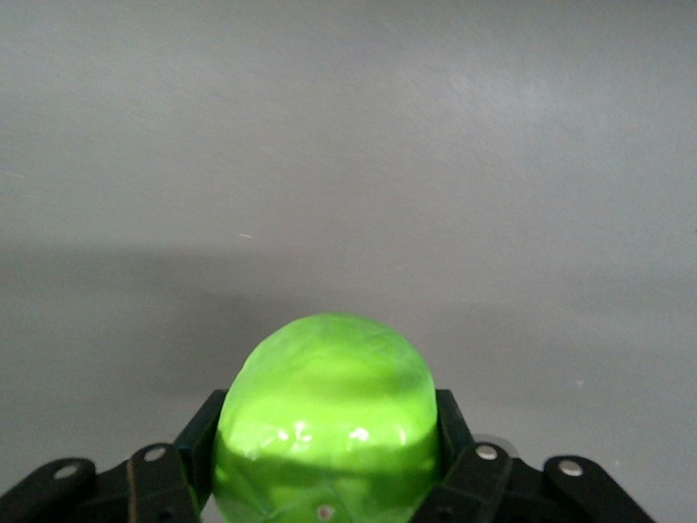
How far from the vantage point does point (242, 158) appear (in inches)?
11.65

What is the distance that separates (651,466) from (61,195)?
52.5cm

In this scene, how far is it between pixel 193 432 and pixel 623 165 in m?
0.328

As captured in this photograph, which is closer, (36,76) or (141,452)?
(141,452)

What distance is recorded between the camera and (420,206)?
0.307m

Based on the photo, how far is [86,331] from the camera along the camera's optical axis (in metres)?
0.321

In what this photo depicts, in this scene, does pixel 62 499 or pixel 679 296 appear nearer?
pixel 62 499

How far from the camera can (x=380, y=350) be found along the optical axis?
0.439 ft

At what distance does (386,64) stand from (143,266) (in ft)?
0.742

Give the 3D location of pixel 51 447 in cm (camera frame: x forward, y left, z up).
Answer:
(34.2, 24.6, -15.1)

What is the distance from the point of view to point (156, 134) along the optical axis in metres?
0.291

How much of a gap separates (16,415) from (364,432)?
35.9cm

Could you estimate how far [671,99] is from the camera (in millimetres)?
296

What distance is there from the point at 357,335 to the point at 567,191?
244mm

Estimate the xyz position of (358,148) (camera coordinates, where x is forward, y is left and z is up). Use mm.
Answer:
(297, -5, 81)

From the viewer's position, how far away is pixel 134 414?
33.8 cm

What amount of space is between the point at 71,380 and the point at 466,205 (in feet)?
1.098

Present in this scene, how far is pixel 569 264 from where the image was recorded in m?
0.321

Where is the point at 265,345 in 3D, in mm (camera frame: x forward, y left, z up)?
(138, 28, -27)

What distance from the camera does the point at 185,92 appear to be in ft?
0.935

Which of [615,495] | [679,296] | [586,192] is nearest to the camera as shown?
[615,495]

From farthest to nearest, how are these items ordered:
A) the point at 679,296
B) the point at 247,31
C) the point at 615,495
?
1. the point at 679,296
2. the point at 247,31
3. the point at 615,495
